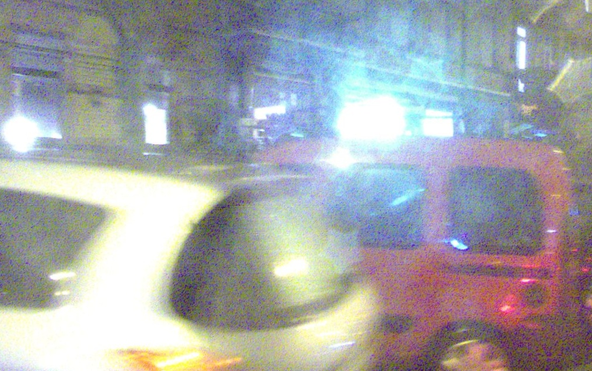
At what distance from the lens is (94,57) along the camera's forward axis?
1080cm

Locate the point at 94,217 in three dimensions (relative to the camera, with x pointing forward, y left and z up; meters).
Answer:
(1.85, 0.65, -0.10)

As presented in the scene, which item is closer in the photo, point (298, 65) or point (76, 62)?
point (76, 62)

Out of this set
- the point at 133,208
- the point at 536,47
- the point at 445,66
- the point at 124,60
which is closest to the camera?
the point at 133,208

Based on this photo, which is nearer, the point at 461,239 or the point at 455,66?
the point at 461,239

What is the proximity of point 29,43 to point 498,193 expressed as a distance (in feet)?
28.6

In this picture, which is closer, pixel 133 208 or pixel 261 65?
pixel 133 208

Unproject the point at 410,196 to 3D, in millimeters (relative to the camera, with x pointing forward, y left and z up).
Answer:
(4020, -780, -72)

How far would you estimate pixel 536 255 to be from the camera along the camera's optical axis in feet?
12.3

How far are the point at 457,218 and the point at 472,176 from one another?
29cm

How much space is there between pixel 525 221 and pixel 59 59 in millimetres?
10039

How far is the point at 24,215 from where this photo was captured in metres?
1.89

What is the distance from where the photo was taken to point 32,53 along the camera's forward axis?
1081 cm

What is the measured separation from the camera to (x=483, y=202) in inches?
152

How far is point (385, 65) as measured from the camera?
56.7ft

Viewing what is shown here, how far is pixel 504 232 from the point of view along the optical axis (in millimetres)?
3824

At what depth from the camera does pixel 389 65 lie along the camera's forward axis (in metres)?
17.4

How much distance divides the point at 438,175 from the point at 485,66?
18.8 m

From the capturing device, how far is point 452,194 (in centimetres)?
393

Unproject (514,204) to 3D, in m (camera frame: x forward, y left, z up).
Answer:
(3.84, -1.40, -0.12)

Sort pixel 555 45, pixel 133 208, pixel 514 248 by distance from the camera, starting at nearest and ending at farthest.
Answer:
pixel 133 208
pixel 514 248
pixel 555 45

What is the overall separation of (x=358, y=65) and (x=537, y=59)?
10769 mm

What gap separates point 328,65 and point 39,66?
7229 millimetres
